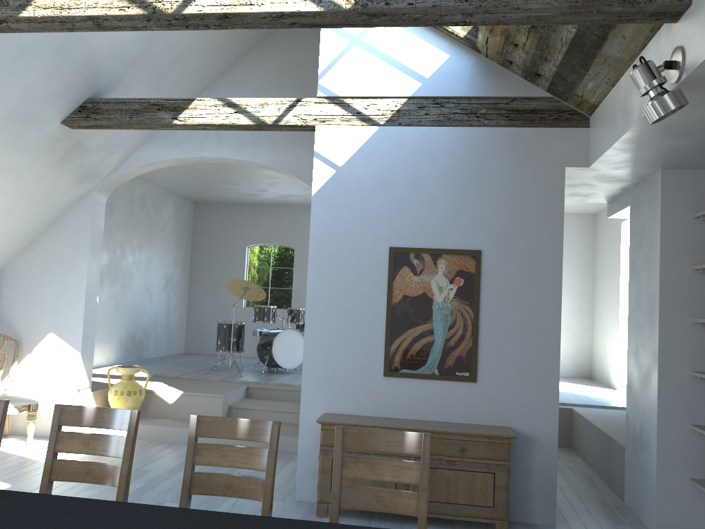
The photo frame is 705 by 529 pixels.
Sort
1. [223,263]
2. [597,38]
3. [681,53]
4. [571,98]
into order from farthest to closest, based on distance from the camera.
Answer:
[223,263], [571,98], [597,38], [681,53]

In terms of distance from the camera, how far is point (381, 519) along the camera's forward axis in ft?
15.1

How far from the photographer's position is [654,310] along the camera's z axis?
15.6 ft

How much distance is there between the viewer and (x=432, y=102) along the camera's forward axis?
16.5ft

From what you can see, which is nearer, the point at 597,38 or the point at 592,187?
the point at 597,38

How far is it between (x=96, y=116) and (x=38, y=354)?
9.44 ft

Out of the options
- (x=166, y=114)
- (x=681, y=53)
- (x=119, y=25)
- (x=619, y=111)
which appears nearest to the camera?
(x=681, y=53)

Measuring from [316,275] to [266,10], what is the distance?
7.69 feet

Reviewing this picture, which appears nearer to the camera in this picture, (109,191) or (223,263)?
(109,191)

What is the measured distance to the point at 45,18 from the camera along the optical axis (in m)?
3.38

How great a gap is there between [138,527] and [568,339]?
9820 mm

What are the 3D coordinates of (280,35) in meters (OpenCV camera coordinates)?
(-0.78, -2.47, 6.59)

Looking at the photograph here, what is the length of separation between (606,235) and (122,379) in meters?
7.78

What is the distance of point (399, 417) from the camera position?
487 cm

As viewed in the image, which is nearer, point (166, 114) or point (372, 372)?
point (372, 372)

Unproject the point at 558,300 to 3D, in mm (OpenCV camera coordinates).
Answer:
(1611, 282, 4770)

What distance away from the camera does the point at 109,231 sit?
9.02 metres

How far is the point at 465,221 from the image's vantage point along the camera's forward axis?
4.91 m

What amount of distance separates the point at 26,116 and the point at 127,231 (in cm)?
452

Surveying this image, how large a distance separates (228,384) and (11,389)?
252cm

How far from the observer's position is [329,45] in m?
5.18

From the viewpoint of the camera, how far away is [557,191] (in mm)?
4831

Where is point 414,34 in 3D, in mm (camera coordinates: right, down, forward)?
(519, -1917, 5083)
